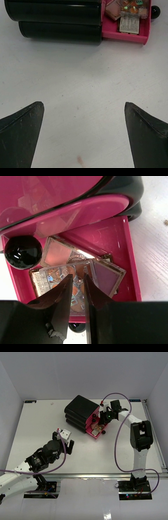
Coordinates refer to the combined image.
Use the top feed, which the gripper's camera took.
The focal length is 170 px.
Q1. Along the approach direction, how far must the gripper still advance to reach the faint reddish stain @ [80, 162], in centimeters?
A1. About 1.3 centimeters.

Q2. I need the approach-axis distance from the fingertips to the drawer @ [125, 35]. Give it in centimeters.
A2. Roughly 23.8 centimeters ahead of the tips.

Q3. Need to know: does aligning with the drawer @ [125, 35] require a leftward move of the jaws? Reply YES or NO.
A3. NO

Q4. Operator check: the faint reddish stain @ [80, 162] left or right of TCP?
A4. I'd say left.

